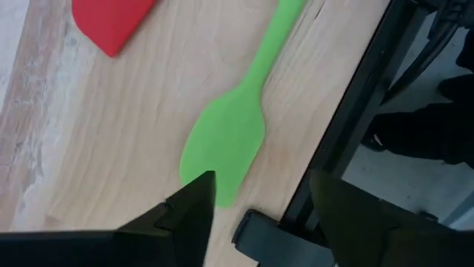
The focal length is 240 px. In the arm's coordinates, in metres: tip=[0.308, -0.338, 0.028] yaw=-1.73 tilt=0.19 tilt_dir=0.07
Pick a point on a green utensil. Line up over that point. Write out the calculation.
Green utensil: pixel (227, 133)
Spot straight below the gripper: (259, 165)
Offset right in the picture ≈ -0.017 m
Offset up in the picture ≈ 0.018 m
Picture right, in the arm's axes = (cos(yaw), sin(yaw)) = (cos(-1.73), sin(-1.73)) = (-0.159, -0.987)
Picture up, in the arm's axes = (-sin(yaw), cos(yaw)) = (0.987, -0.159)
Move = offset right * picture right + offset up * picture up = -0.017 * (-0.159, -0.987) + 0.018 * (0.987, -0.159) = (0.020, 0.014) m
Goal = tip + move = (0.308, -0.338) + (0.020, 0.014) = (0.328, -0.324) m
Distance to move = sqrt(0.020^2 + 0.014^2) = 0.024 m
Already lined up (within 0.02 m)? 0.024 >= 0.02, so no
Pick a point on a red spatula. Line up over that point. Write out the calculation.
Red spatula: pixel (107, 18)
Spot straight below the gripper: (259, 165)
Offset right in the picture ≈ -0.080 m
Offset up in the picture ≈ 0.077 m
Picture right, in the arm's axes = (cos(yaw), sin(yaw)) = (cos(-1.73), sin(-1.73)) = (-0.159, -0.987)
Picture up, in the arm's axes = (-sin(yaw), cos(yaw)) = (0.987, -0.159)
Move = offset right * picture right + offset up * picture up = -0.080 * (-0.159, -0.987) + 0.077 * (0.987, -0.159) = (0.089, 0.067) m
Goal = tip + move = (0.308, -0.338) + (0.089, 0.067) = (0.397, -0.271) m
Distance to move = sqrt(0.089^2 + 0.067^2) = 0.111 m
Already lined up (within 0.02 m)? 0.111 >= 0.02, so no
